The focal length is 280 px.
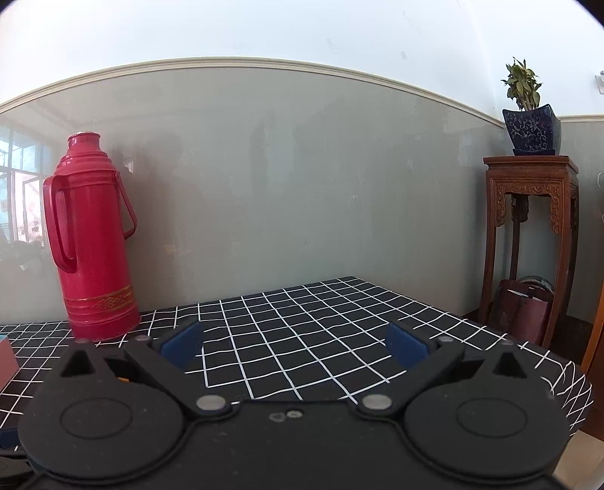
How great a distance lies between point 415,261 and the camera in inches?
30.85

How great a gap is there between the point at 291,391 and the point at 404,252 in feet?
1.98

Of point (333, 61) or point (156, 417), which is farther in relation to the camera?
point (333, 61)

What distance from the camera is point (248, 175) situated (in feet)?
1.92

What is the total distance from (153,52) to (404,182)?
2.437 feet

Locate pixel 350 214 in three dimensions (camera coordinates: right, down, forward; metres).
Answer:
(0.137, -0.103, 0.684)

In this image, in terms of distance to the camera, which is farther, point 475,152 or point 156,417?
point 475,152

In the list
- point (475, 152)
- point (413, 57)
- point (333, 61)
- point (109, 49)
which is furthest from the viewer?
point (475, 152)

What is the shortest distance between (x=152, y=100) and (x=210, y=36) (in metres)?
0.23

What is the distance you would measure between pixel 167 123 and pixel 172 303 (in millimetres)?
388

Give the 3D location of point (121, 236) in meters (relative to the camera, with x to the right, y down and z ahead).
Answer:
(-0.307, -0.034, 0.428)

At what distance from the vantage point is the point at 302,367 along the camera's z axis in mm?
318

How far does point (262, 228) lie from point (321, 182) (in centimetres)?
17.8

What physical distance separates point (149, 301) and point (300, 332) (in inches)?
13.47

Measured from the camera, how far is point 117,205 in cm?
41.0

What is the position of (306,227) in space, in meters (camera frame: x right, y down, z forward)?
(0.026, -0.065, 0.647)

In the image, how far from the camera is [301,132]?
2.010ft

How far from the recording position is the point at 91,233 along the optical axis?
0.36m

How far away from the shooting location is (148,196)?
514mm

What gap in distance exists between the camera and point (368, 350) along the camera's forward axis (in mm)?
341

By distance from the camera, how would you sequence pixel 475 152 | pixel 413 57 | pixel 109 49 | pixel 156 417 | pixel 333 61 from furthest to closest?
pixel 475 152
pixel 413 57
pixel 333 61
pixel 109 49
pixel 156 417

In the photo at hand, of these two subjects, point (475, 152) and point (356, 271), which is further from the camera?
point (475, 152)

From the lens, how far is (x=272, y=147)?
0.59 m
